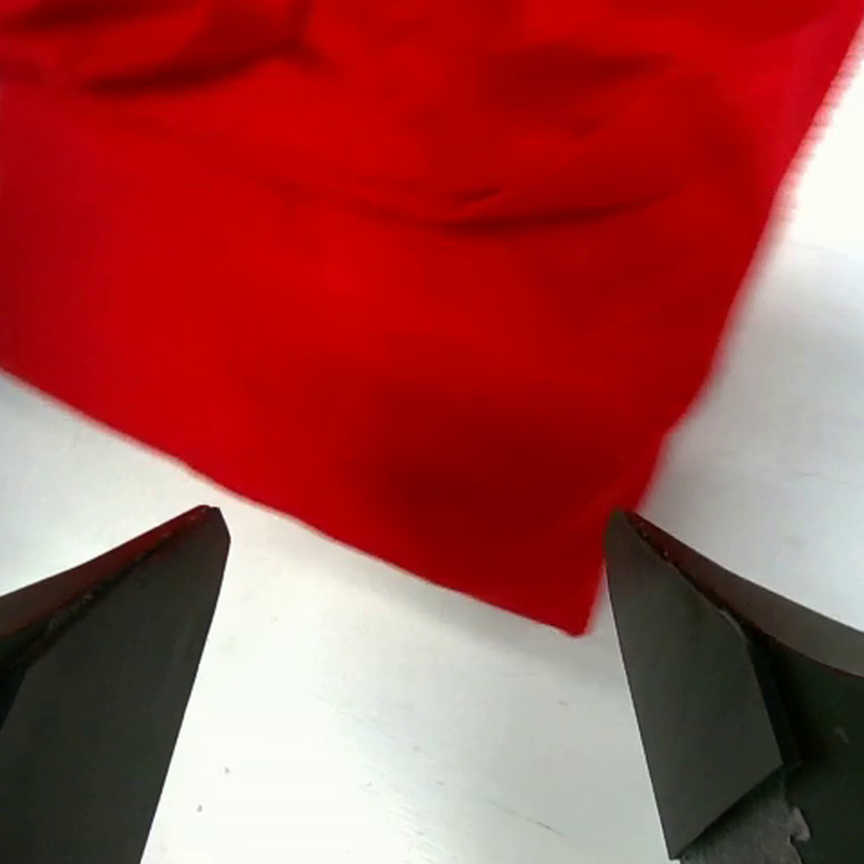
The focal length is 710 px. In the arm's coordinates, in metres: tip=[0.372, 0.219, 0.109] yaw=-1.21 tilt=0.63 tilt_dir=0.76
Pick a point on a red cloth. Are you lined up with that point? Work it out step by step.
Red cloth: pixel (401, 262)
Going straight down, the gripper lands at: (502, 412)
Error right in the picture ≈ -0.033 m
Error up in the picture ≈ 0.048 m
Picture right, in the arm's axes = (cos(yaw), sin(yaw)) = (cos(-1.21), sin(-1.21)) = (0.353, -0.936)
Picture up, in the arm's axes = (-sin(yaw), cos(yaw)) = (0.936, 0.353)
Move = error right * picture right + error up * picture up = -0.033 * (0.353, -0.936) + 0.048 * (0.936, 0.353) = (0.033, 0.048) m
Goal = tip + move = (0.372, 0.219) + (0.033, 0.048) = (0.405, 0.267) m
Distance to move = sqrt(0.033^2 + 0.048^2) = 0.058 m
Lined up (within 0.02 m)? 0.058 >= 0.02, so no
